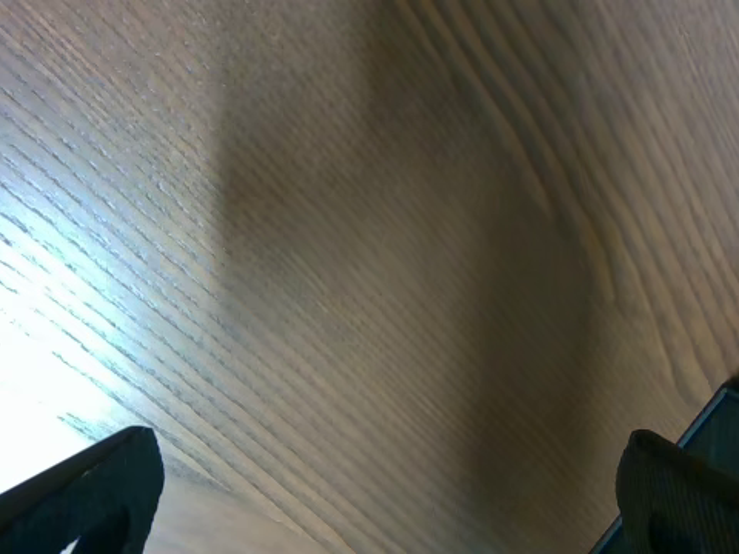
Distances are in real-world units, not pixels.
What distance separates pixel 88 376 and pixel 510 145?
7.48 inches

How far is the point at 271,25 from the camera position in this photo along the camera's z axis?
176mm

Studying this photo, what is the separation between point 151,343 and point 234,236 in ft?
0.16

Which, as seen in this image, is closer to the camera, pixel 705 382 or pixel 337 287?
pixel 337 287

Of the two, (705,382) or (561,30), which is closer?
(561,30)

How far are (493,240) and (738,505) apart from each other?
6.55 inches

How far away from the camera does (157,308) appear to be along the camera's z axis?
0.606 feet

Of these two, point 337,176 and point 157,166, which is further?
point 337,176

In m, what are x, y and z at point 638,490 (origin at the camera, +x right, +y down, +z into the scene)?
(0.047, 0.038, 0.086)

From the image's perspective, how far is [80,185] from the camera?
16.9 cm

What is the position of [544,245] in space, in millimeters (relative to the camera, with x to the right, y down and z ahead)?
(82, -15, 232)

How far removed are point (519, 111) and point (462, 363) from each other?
11.5 cm

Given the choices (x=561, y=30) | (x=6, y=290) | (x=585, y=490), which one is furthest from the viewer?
(x=585, y=490)

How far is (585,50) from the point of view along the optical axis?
0.22 metres

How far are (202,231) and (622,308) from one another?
0.21 metres

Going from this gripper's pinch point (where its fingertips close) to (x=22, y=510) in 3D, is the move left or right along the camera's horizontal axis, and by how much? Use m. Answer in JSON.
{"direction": "left", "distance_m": 0.046}

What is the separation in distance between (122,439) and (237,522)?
150 millimetres

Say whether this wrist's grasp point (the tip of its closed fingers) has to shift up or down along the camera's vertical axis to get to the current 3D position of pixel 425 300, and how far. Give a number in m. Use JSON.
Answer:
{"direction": "up", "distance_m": 0.023}

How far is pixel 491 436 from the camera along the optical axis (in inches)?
9.70

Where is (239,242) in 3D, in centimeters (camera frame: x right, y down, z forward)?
(-4.8, -1.3, 18.9)

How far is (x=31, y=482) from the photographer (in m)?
0.07

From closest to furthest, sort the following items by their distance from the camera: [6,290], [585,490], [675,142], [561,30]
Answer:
[6,290], [561,30], [675,142], [585,490]

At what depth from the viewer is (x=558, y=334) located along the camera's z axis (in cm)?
24.6

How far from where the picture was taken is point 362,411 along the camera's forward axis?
0.723 feet

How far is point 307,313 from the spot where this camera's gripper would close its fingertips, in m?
0.11

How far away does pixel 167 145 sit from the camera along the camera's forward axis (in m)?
0.17

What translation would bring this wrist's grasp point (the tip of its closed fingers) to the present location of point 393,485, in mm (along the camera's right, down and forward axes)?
(9, 64, 139)
